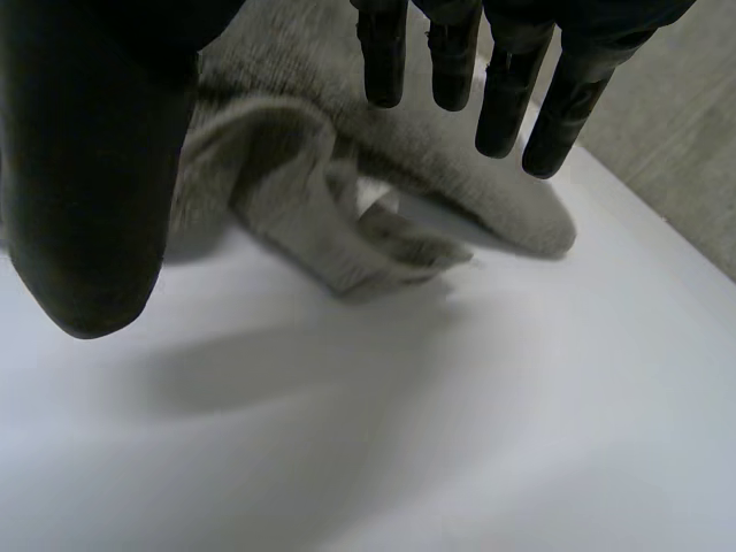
The real-world distance between point (603,135) and point (642,154) is approximately 6.0cm.
The z-distance from the camera to point (603,135) is 61.5cm.
Point (642,154) appears at a camera distance of 57.8cm.
The camera sees point (592,120) at a depth of 62.4cm.
Measured from the camera, point (718,107) is 51.5cm away.
The distance between the lens and point (712,92) is 51.8cm.
Seen from the camera, point (659,275) lies at a depth of 45.3cm.
Taking depth into account, point (659,275) and point (592,120) are 27.5cm apart.
